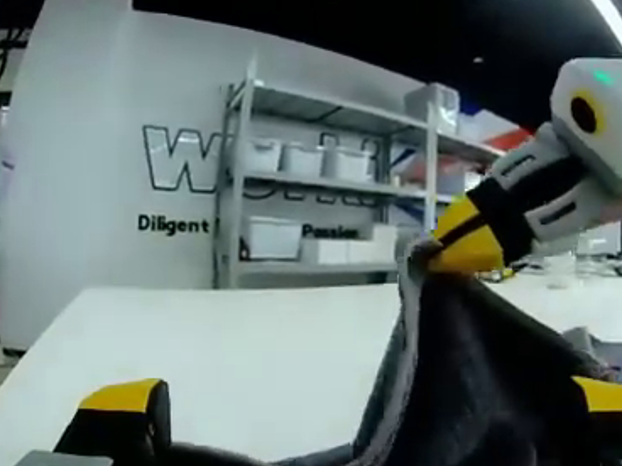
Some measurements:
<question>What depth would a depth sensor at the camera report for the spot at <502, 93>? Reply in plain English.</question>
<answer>Around 350.8 centimetres.</answer>
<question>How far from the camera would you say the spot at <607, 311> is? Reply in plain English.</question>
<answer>The camera is 63.4 centimetres from the spot at <607, 311>.</answer>
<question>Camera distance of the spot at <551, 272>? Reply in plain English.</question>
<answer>105.6 centimetres, roughly.</answer>
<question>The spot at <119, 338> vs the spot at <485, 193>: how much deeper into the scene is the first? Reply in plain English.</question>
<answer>My estimate is 26.5 centimetres.</answer>
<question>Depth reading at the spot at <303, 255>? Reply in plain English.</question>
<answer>It's 250.7 centimetres away.</answer>
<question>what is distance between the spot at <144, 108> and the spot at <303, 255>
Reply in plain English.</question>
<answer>Around 158.2 centimetres, point to point.</answer>
